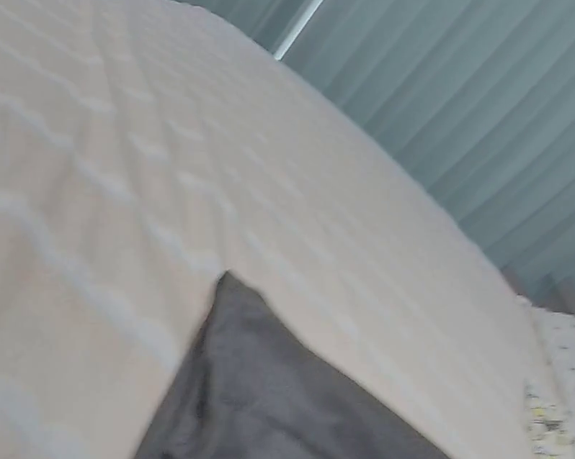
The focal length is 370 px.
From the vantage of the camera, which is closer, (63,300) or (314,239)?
(63,300)

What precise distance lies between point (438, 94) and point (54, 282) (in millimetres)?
1693

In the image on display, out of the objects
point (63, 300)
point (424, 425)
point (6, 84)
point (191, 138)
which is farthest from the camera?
point (191, 138)

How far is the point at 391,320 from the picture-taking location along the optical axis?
417 mm

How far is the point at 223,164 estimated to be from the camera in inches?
14.98

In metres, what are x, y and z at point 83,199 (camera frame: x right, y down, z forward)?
(-0.126, -0.023, 0.214)

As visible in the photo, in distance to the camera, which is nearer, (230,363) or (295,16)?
(230,363)

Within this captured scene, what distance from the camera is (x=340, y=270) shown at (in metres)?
0.402

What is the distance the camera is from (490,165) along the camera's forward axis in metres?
1.645

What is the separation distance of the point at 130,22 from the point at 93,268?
1.855 feet

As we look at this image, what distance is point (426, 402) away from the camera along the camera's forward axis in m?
0.360

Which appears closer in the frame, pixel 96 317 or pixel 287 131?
pixel 96 317

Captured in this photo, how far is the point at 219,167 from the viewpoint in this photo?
36.8 centimetres

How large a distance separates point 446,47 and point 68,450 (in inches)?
69.12

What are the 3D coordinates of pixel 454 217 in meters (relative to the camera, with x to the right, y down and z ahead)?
(0.771, -0.071, 1.774)

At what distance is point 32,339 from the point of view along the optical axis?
0.132 m

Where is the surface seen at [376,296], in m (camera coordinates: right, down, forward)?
(0.101, 0.072, 0.428)

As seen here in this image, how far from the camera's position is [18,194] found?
179 millimetres

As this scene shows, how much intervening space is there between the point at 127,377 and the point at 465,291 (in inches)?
31.75

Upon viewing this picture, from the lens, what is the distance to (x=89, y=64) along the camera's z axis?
14.00 inches

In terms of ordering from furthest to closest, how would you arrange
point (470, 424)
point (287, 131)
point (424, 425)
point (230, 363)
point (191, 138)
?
point (287, 131)
point (470, 424)
point (191, 138)
point (424, 425)
point (230, 363)

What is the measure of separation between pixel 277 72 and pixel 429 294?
728mm

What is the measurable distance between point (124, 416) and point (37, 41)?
40.0cm
